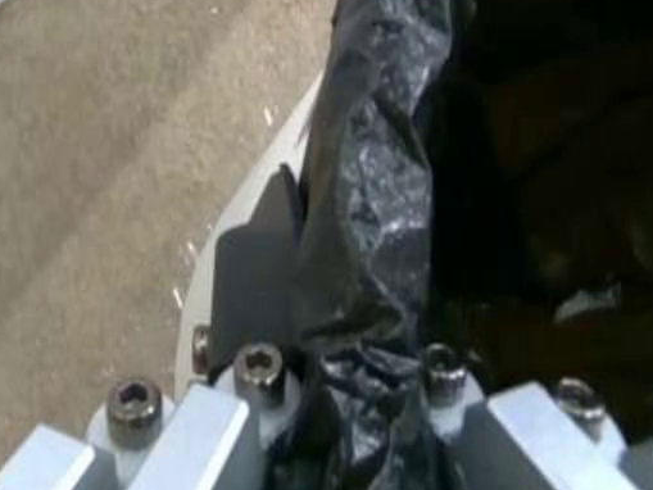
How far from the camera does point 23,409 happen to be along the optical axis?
386mm

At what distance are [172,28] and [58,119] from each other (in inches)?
4.83

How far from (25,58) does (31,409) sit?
0.684ft

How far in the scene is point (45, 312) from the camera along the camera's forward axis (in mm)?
411

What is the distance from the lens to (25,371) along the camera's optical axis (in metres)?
0.393

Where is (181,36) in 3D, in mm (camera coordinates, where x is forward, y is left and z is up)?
(532, 127, 136)

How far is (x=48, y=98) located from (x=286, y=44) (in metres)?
0.224

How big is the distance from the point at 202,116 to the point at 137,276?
12.4 cm

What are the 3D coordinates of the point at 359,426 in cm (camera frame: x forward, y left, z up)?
(9.1, -0.4, -1.9)

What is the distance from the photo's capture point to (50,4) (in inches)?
19.10

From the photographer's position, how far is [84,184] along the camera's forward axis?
45.1cm

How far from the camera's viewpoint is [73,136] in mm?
459

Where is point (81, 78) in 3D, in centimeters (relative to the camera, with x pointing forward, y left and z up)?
(47.7, 19.6, 9.9)

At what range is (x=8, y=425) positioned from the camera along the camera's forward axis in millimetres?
379

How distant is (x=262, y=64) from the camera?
1.846ft

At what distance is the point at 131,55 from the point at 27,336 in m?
0.198

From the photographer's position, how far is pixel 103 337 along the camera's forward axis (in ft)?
1.386
